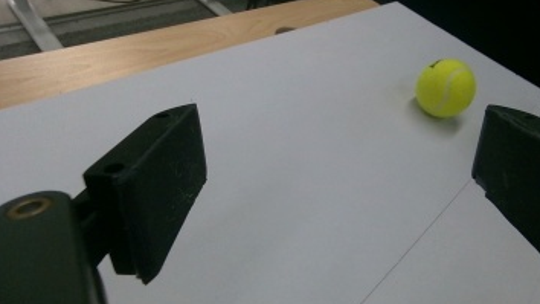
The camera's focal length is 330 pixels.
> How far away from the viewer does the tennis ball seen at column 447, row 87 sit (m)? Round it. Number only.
0.36
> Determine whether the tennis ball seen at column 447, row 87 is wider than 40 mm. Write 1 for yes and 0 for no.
1
